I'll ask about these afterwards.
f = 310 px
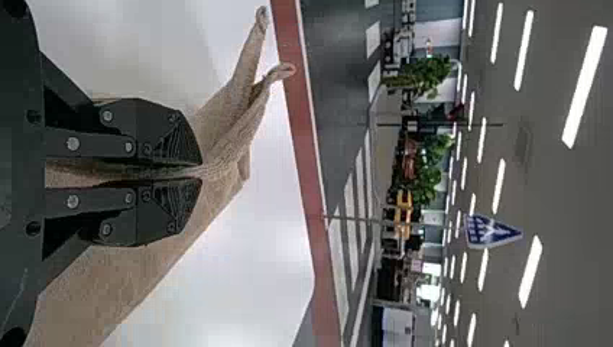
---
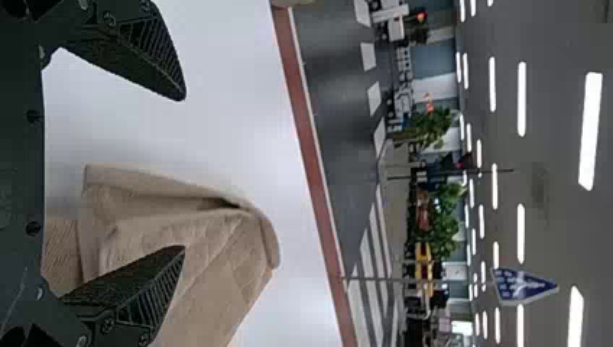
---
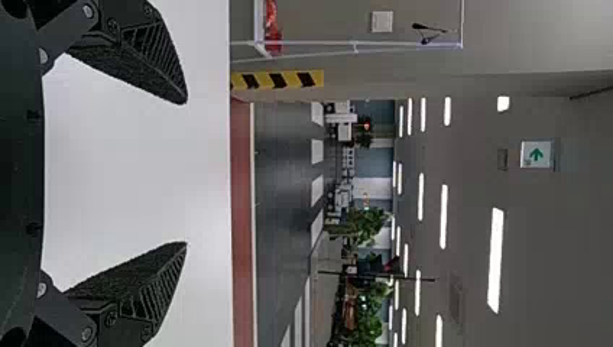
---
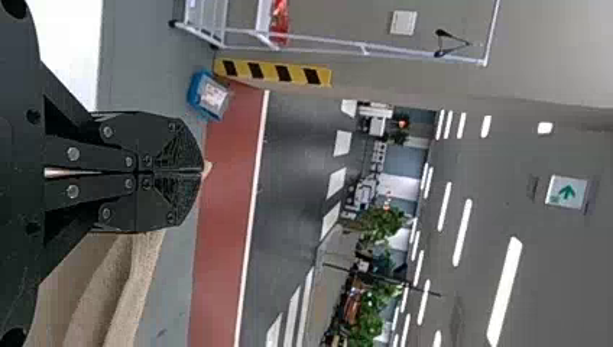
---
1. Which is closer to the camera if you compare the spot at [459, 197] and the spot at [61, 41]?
The spot at [61, 41]
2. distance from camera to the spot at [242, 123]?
2.62 meters
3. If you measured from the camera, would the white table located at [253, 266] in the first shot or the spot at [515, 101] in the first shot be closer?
The white table located at [253, 266] in the first shot
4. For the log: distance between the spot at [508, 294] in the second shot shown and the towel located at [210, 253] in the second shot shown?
3.23 meters
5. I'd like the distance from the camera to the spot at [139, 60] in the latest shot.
1.53 meters
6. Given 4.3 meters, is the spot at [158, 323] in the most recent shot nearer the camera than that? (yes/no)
Yes
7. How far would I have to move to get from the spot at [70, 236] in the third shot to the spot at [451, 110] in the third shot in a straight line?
6.34 meters
